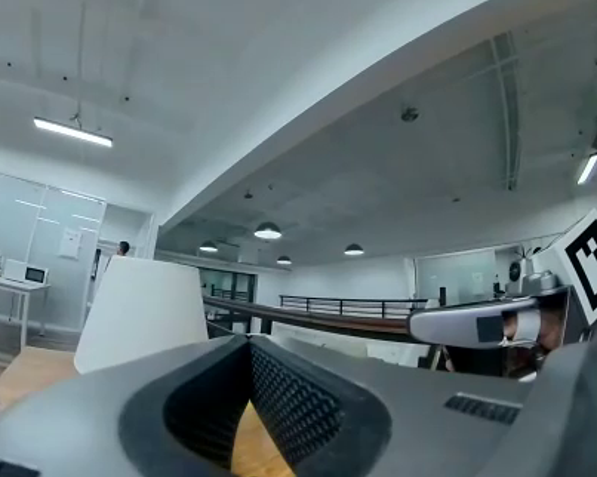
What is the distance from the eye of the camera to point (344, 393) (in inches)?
2.35

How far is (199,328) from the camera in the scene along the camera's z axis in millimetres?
286

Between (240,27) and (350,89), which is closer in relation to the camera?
(350,89)

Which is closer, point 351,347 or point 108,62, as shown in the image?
point 351,347

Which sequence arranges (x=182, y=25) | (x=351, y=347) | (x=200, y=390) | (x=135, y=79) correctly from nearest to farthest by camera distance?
1. (x=200, y=390)
2. (x=351, y=347)
3. (x=182, y=25)
4. (x=135, y=79)

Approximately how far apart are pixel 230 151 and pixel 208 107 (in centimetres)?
147.0

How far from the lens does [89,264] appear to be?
268.6 centimetres

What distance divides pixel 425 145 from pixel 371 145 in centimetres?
79.0

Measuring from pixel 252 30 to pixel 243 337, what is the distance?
2856 mm

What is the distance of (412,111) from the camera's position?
221.1cm

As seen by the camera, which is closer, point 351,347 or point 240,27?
point 351,347

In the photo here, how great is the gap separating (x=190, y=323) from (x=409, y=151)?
357.7 centimetres

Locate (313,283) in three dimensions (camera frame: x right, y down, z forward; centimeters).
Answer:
(46.7, 137.8, 684.8)

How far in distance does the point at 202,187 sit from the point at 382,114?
232.8 centimetres

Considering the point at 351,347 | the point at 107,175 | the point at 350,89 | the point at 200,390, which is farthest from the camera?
the point at 107,175

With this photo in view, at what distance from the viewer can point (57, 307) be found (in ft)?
7.051

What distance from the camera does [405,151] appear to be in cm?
307.4

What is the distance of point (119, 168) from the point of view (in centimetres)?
321.5

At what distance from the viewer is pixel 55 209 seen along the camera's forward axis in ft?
7.587

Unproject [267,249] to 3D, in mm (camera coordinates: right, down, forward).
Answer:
(-921, 339, 6648)

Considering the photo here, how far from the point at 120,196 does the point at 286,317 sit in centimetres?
398.5

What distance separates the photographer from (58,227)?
2332 mm

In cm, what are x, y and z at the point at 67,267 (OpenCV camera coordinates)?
(-357.3, 52.4, 237.7)
